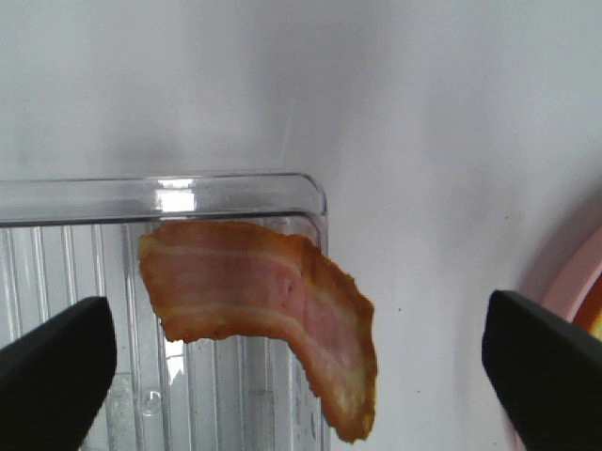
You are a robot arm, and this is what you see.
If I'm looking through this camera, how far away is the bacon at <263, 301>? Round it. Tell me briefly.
The scene depth at the bacon at <263, 301> is 7 inches.

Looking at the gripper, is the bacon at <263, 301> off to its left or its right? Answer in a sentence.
The lateral correction needed for the bacon at <263, 301> is to the left.

